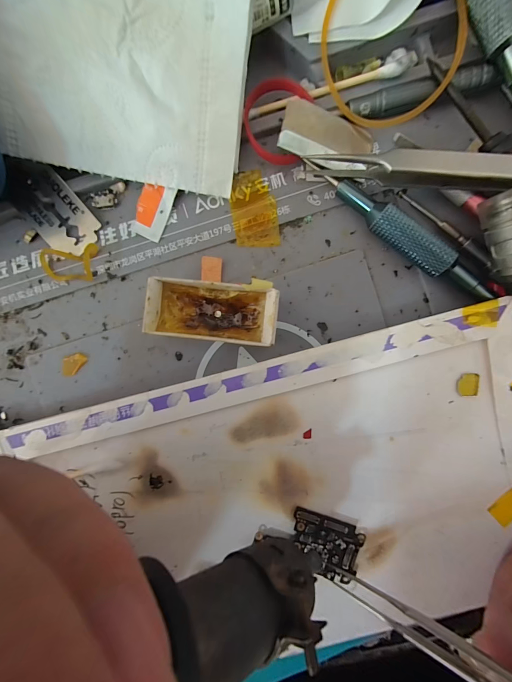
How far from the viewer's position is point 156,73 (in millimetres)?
92

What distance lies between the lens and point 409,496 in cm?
10.6

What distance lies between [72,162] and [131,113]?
30 mm

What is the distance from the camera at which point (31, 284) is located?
11.2 cm

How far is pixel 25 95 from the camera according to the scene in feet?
0.305

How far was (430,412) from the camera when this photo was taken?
10.5 centimetres

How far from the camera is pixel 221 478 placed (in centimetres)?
10.6

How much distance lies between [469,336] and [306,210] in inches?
3.16

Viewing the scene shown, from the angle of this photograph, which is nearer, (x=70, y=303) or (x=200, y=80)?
(x=200, y=80)

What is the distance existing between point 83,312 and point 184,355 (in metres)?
0.047

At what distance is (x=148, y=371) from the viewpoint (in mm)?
114

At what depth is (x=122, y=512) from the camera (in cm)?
10.6

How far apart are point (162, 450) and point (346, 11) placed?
0.586 ft

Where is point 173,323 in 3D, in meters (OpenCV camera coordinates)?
(-0.032, -0.007, 0.101)

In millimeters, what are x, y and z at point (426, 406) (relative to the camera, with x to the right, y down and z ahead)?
(68, 26, 104)

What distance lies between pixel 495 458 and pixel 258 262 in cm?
12.6

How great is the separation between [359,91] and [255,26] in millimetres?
46

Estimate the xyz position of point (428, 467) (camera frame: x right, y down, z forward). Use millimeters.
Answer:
(70, 51, 106)

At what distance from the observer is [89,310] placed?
0.113m
